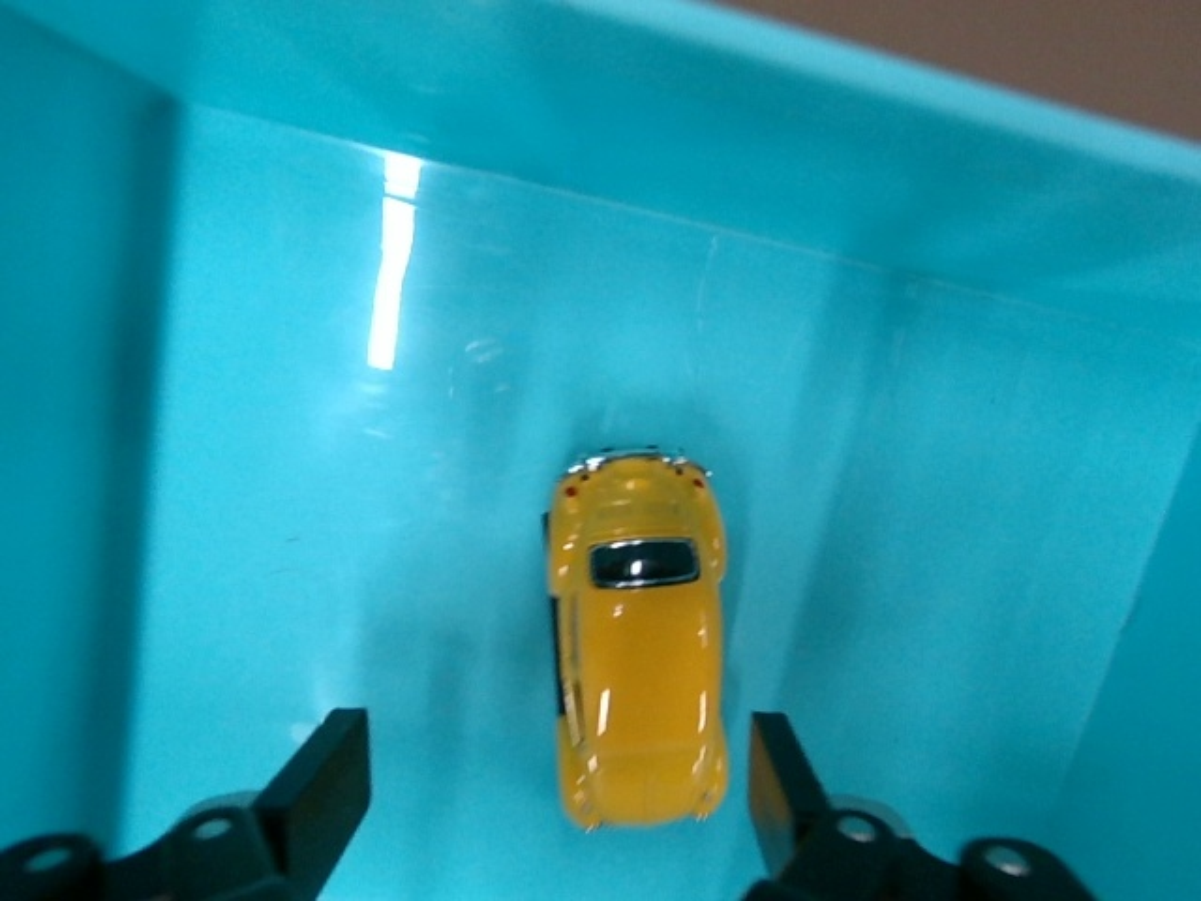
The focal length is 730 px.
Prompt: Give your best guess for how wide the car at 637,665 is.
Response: It's about 3.9 cm across.

